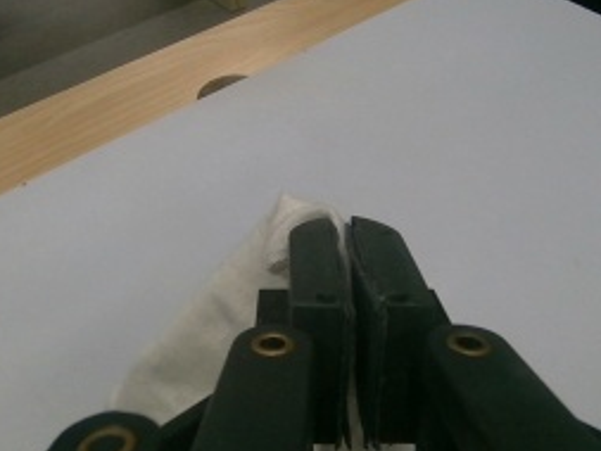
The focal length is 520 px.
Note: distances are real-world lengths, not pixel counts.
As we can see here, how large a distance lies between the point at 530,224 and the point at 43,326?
0.766ft

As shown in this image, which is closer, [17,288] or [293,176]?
[17,288]

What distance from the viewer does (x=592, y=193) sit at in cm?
27.0

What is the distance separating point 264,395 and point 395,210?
20.9 centimetres

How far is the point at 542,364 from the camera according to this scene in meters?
0.21

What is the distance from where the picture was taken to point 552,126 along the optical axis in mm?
304

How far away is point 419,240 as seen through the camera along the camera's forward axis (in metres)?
0.25

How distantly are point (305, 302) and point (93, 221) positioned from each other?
208mm

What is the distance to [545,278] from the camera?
0.774ft

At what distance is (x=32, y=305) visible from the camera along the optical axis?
0.23 m

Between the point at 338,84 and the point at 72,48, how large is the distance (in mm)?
1338

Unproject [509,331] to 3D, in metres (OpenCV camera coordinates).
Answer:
(0.088, 0.045, 0.219)

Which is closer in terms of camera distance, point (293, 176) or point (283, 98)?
point (293, 176)

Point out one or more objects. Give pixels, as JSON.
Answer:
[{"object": "cloth", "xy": [288, 214]}]

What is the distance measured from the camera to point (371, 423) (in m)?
0.08

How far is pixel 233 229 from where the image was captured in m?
0.26

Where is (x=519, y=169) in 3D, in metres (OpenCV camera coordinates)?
(0.118, -0.030, 0.282)

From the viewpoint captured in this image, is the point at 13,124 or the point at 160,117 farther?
the point at 13,124
